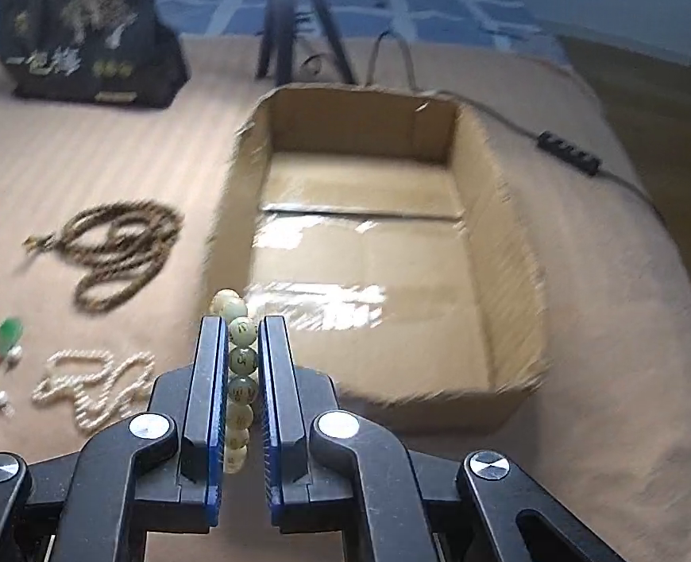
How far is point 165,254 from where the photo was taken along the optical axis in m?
0.329

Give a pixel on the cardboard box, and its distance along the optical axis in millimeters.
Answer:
[507,281], 290 millimeters

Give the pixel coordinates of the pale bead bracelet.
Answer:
[241,376]

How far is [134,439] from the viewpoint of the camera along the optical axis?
6.8 cm

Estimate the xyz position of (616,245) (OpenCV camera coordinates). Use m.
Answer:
(0.234, -0.020, 0.372)

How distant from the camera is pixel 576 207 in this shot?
400mm

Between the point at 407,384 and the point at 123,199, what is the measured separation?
0.873ft

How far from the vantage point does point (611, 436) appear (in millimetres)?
267

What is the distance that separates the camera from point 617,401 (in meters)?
0.282

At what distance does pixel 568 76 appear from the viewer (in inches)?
22.86

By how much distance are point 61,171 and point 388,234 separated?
0.978ft

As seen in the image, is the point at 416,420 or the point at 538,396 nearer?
the point at 416,420

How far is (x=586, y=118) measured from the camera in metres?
0.514

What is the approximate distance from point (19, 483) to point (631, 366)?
1.147ft

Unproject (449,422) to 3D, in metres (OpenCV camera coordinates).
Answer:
(0.055, 0.073, 0.242)

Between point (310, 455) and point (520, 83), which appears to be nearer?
point (310, 455)

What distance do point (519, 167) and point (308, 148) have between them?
0.654 feet

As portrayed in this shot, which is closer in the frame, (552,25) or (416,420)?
(416,420)

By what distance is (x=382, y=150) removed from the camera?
0.413 meters
